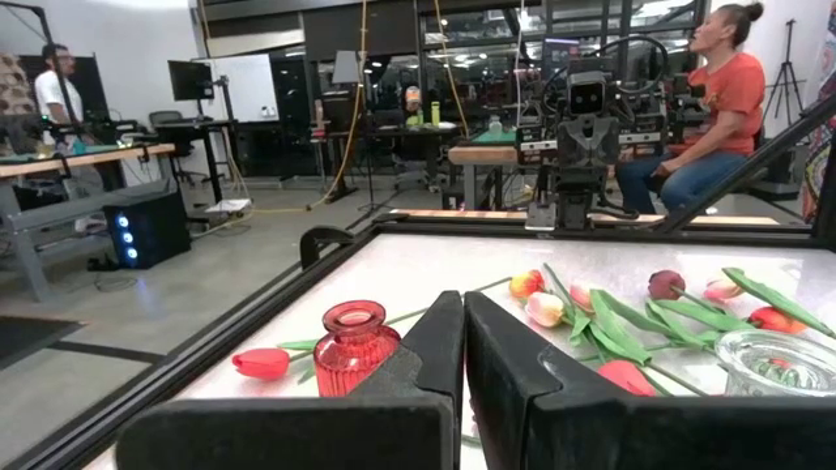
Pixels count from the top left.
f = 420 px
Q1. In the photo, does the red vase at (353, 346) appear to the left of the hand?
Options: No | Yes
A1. Yes

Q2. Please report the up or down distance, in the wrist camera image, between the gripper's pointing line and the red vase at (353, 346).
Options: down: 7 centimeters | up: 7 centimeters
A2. down: 7 centimeters

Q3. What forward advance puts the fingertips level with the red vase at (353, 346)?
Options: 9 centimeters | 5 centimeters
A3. 9 centimeters

